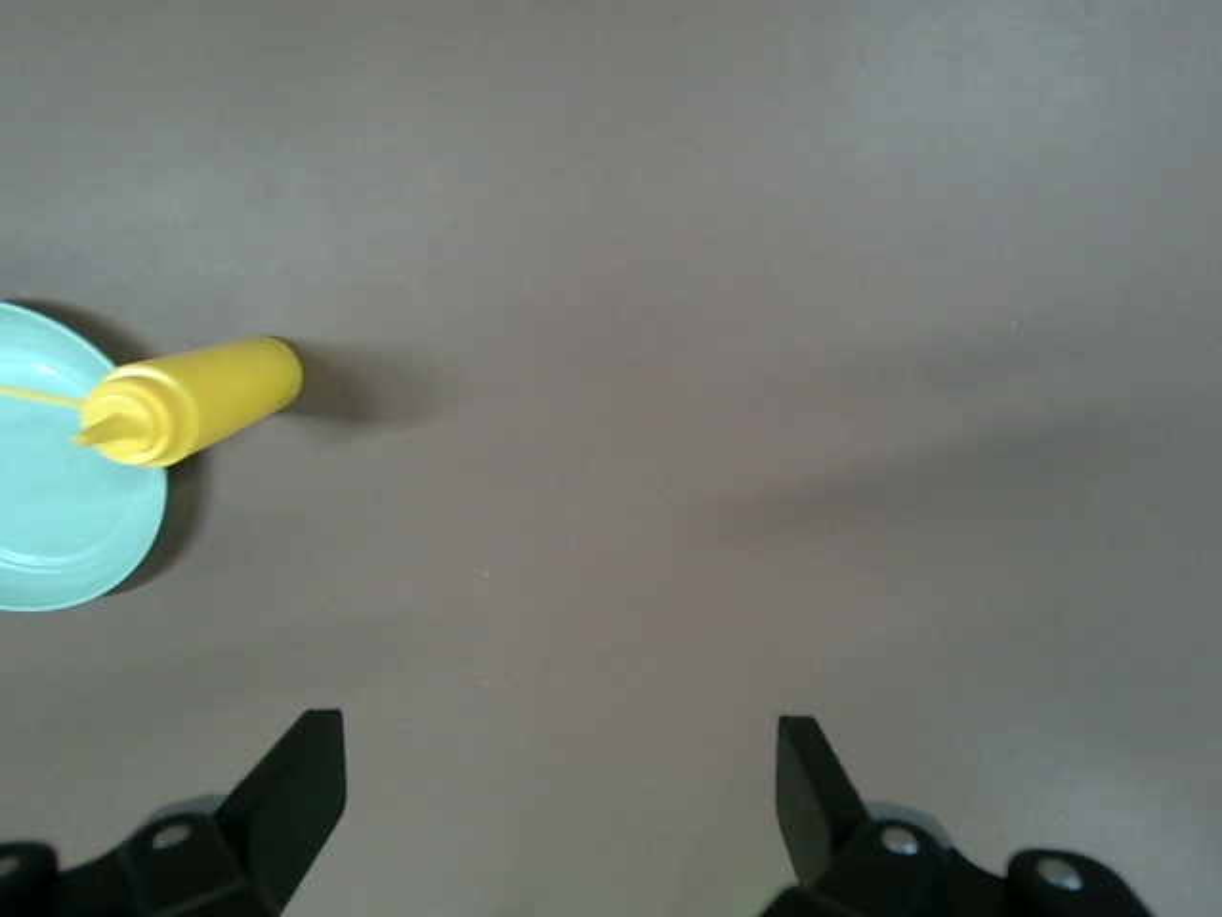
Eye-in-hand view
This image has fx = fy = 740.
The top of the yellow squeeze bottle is 0.158 m above the tabletop.
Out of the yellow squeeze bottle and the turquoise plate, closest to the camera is the yellow squeeze bottle.
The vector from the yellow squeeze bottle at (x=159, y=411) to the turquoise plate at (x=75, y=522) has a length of 0.227 m.
